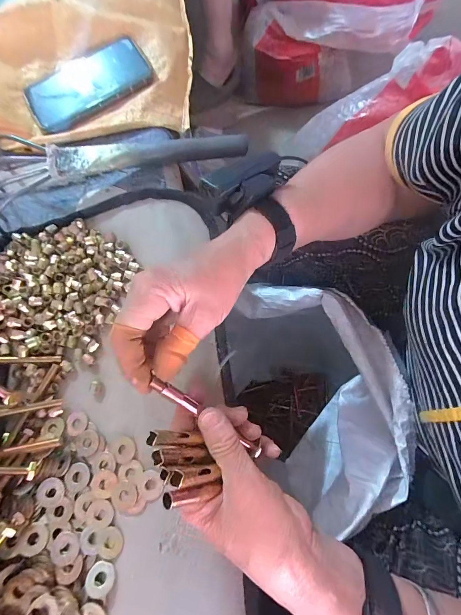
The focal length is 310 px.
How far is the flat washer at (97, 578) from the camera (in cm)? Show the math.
Edge pixels: (106, 561), (93, 599)
True span across the view: about 3.1 cm
Span in pixels = sqrt((106 - 93)^2 + (599 - 561)^2) = 40 px
Distance = focal length * true span / span in pixels = 310 * 3.1 / 40 = 24.0 cm
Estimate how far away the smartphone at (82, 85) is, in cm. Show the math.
Edge pixels: (33, 116), (145, 55)
True span across the view: about 16.4 cm
Span in pixels = sqrt((145 - 33)^2 + (116 - 55)^2) = 128 px
Distance = focal length * true span / span in pixels = 310 * 16.4 / 128 = 39.7 cm
